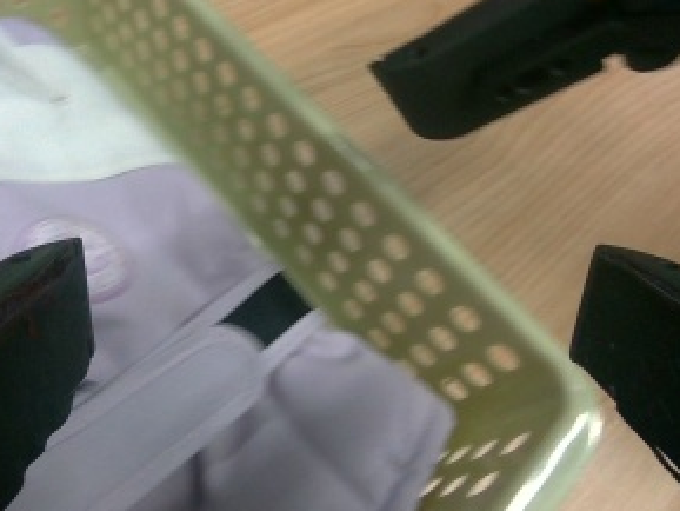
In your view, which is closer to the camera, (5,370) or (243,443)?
(5,370)

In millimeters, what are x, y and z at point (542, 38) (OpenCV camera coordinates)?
(37, -40, 98)

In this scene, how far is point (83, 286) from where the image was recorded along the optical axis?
0.255 ft

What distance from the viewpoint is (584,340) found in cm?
9.3

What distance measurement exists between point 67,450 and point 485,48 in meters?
0.12

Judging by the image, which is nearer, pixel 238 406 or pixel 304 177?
pixel 238 406

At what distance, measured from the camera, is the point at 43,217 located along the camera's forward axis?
0.14m

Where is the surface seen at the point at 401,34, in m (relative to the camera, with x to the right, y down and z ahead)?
(0.039, -0.144, 0.334)

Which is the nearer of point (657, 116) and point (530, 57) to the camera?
point (530, 57)

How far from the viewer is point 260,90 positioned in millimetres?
177

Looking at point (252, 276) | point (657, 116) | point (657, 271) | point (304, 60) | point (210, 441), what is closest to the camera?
point (657, 271)

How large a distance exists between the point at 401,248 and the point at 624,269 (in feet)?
0.28

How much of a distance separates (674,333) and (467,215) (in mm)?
198

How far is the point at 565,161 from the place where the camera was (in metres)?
0.31

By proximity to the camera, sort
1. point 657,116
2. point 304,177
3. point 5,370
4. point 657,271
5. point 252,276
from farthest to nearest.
point 657,116
point 304,177
point 252,276
point 657,271
point 5,370

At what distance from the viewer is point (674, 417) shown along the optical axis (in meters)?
0.08

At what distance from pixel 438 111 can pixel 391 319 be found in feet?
0.30

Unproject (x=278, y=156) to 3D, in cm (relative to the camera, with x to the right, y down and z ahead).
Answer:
(-2.3, -3.7, 18.7)

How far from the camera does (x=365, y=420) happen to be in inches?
5.69

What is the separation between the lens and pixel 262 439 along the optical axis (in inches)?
5.26

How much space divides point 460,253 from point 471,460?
2.37 inches

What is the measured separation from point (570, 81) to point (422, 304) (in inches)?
3.37

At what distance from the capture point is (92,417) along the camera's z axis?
0.385 ft
